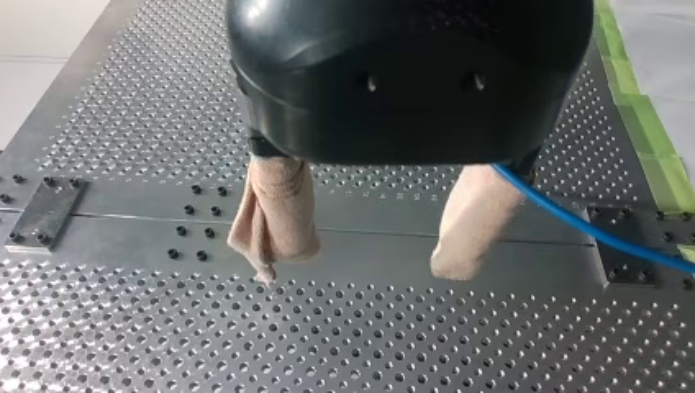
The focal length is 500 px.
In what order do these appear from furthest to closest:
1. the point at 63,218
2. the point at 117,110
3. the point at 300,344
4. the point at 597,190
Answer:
the point at 117,110
the point at 597,190
the point at 63,218
the point at 300,344

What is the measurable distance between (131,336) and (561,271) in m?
0.432

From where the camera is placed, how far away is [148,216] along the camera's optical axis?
56.0 centimetres

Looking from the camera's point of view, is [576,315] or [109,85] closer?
[576,315]

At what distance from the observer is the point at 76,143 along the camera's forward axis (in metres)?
0.632

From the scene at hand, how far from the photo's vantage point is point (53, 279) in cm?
50.8

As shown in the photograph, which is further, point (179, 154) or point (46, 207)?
point (179, 154)

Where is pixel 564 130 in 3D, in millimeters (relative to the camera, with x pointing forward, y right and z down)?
(656, 278, -108)

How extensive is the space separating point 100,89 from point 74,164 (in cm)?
14.8

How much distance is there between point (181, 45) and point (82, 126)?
208mm

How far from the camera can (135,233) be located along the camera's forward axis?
54.6cm

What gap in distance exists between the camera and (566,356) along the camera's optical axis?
46.2 cm

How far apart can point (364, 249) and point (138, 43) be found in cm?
51.4

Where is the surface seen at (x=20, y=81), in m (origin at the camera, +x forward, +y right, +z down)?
(0.713, -0.476, -0.188)

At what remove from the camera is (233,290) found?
1.646ft

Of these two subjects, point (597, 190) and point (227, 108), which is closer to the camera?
point (597, 190)

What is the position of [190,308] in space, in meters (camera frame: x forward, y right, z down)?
(0.488, -0.159, 0.095)

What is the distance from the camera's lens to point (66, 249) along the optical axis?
20.90 inches

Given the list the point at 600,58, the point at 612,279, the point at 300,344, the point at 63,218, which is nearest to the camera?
the point at 300,344

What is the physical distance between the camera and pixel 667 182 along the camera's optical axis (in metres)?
0.600

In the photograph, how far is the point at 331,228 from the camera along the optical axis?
0.552 metres

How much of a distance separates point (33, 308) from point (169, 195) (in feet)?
0.579

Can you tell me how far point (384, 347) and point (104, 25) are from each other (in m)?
0.692
